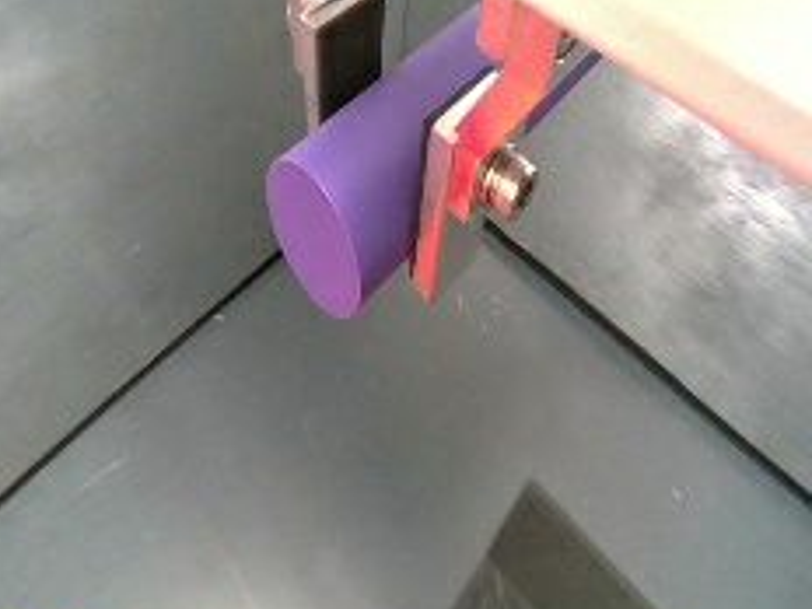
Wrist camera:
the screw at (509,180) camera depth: 5 inches.
